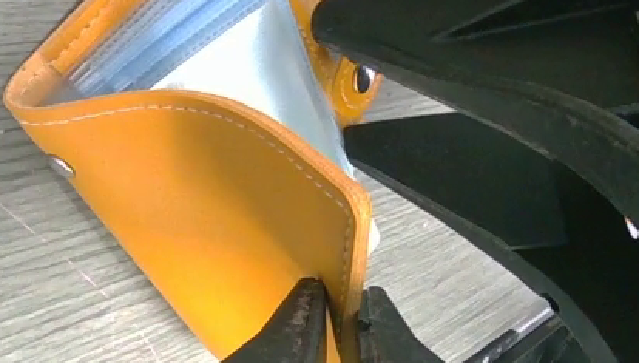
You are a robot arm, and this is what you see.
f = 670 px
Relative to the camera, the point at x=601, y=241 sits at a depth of 0.18 m.
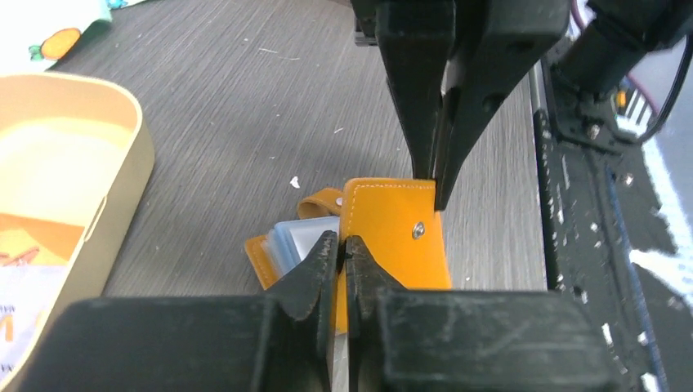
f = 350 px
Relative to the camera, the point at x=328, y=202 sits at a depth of 0.22 m.
